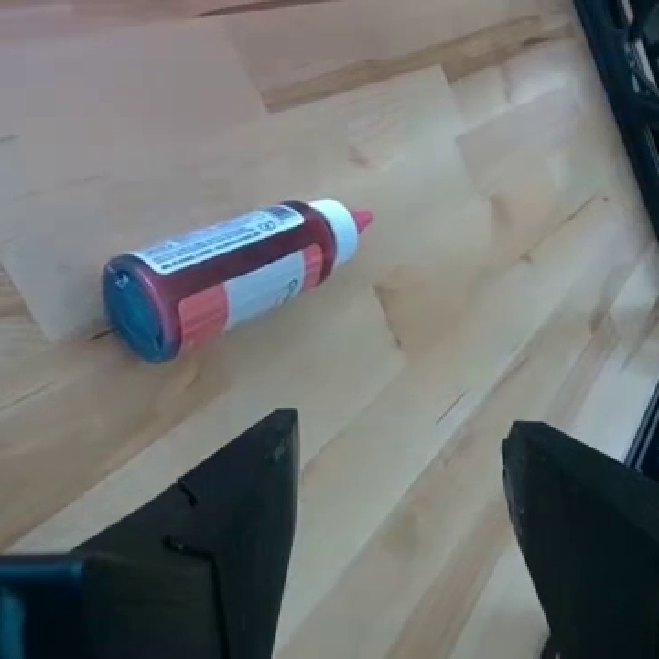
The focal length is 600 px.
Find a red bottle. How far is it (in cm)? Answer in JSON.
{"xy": [227, 275], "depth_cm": 18.6}
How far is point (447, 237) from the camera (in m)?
0.336
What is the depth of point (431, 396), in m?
0.302
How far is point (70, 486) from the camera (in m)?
0.173
